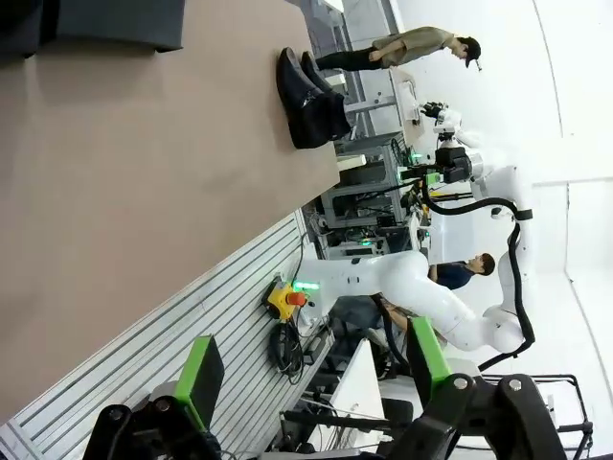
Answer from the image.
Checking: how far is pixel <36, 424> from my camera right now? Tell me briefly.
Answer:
Its depth is about 0.36 m.
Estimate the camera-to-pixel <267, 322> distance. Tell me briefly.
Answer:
Roughly 0.95 m.
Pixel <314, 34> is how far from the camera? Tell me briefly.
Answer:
Maybe 3.09 m.
